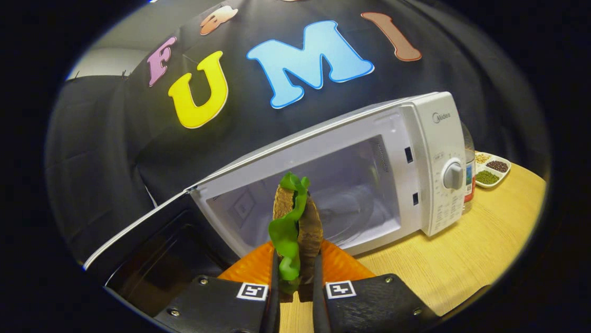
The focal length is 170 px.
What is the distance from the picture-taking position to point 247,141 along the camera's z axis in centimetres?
55.9

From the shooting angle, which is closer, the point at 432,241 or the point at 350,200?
the point at 432,241

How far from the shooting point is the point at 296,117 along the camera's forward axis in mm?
509

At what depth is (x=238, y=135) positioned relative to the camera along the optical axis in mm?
556

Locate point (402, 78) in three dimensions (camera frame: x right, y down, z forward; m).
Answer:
(0.347, -0.333, 0.412)

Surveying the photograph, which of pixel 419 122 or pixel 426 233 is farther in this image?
pixel 426 233

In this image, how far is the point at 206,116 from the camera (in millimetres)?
549

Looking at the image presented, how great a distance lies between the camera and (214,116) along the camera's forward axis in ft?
1.79

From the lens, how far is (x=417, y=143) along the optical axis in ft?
0.55

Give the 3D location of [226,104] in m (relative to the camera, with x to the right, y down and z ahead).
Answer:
(-0.237, -0.247, 0.527)

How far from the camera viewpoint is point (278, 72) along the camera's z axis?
18.49 inches

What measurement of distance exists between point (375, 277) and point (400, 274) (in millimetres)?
206

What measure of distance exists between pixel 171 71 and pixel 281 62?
1.866 feet

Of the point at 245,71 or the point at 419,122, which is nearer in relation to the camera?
the point at 419,122

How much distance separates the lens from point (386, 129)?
17.8 cm

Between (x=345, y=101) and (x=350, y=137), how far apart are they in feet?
1.14

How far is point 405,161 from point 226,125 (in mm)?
544
